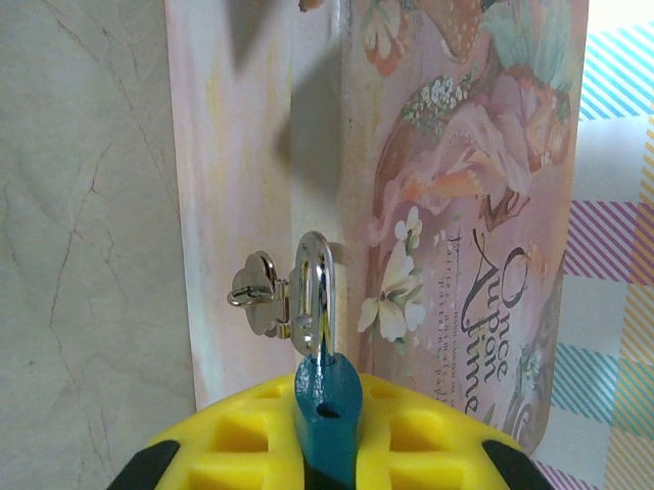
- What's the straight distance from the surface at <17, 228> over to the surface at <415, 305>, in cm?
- About 11.8 centimeters.
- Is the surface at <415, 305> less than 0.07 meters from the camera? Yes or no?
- No.
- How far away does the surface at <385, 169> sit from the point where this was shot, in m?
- About 0.096 meters.
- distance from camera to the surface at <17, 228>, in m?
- About 0.116 meters.
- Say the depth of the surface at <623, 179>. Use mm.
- About 419 millimeters.
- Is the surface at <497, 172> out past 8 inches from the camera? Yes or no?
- No.
